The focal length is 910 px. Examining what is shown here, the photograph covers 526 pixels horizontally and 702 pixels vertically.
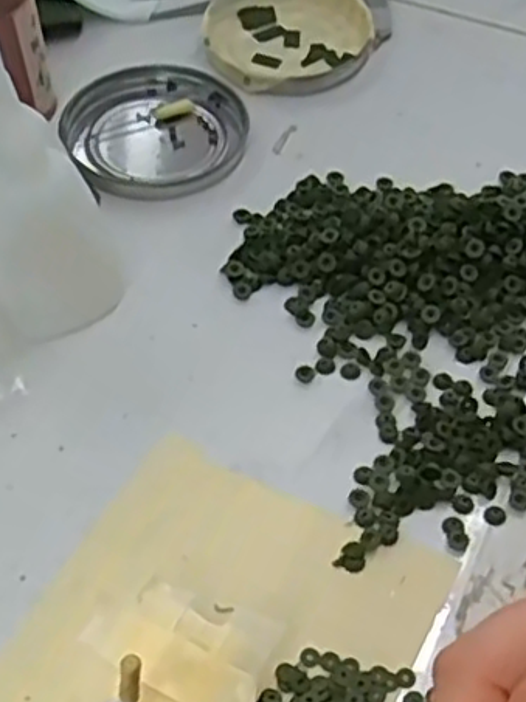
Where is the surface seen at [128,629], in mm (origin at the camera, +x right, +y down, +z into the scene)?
(-36, 74, 234)

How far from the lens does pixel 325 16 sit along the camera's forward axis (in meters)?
0.47

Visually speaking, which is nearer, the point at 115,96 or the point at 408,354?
the point at 408,354

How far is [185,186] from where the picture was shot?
39.4 centimetres

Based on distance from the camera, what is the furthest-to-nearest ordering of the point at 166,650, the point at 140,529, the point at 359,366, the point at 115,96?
1. the point at 115,96
2. the point at 359,366
3. the point at 140,529
4. the point at 166,650

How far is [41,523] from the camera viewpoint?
0.29 metres

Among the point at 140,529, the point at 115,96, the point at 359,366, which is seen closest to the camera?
the point at 140,529

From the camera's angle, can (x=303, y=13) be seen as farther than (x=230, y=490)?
Yes

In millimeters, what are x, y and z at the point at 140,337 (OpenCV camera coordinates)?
(-45, -4, 341)

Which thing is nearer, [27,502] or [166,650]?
[166,650]

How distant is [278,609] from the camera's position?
0.894 feet

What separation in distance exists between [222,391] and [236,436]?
0.065 ft

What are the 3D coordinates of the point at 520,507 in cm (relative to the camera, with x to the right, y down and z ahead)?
(8.5, 5.2, 29.3)

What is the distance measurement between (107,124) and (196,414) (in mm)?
164

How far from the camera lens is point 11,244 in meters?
0.31

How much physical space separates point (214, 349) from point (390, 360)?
6.5 centimetres

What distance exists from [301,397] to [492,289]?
0.284 feet

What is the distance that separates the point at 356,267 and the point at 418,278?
2.4cm

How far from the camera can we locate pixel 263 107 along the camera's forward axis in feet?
1.38

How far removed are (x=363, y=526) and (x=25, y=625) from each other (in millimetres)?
110

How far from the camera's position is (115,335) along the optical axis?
1.116ft

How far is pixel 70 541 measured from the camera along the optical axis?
0.944 feet

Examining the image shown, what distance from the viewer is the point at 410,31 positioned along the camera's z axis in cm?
46.1
